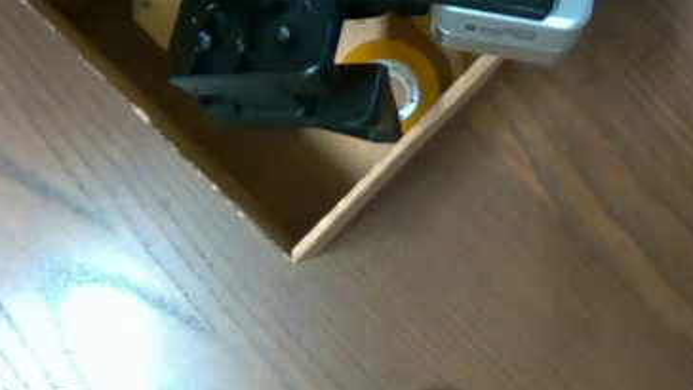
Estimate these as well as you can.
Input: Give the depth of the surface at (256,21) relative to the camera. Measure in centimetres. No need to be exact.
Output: 19
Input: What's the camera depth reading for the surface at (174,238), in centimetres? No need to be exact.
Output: 34
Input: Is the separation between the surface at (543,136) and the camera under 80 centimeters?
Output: Yep.
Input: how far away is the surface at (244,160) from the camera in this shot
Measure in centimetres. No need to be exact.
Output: 34
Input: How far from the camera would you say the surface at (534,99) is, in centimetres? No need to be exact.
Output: 34
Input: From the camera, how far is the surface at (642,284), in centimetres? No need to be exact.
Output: 33
